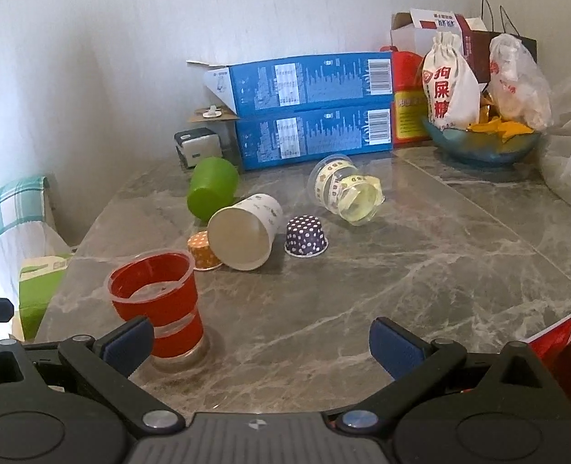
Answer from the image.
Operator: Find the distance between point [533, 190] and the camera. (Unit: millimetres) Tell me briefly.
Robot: Roughly 438 mm from the viewpoint.
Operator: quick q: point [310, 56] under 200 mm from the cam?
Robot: No
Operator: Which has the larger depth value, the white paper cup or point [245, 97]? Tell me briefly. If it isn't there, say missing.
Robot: Point [245, 97] is deeper.
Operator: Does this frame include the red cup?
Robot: Yes
